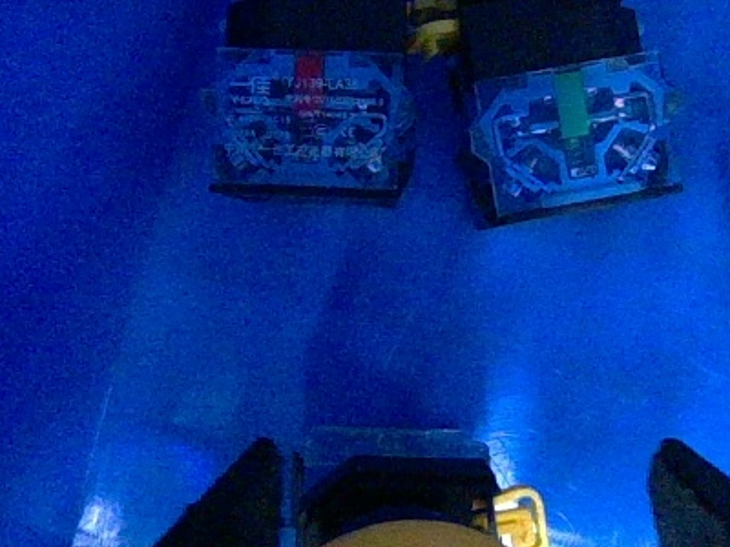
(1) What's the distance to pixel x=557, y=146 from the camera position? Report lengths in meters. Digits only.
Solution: 0.118
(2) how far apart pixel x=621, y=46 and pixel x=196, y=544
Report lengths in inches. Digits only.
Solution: 3.8
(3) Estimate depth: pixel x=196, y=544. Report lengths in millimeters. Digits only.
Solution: 76
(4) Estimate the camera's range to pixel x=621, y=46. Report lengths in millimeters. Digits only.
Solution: 117
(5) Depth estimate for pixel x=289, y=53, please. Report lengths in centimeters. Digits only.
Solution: 11.6
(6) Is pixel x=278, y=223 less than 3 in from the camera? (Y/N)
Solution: N
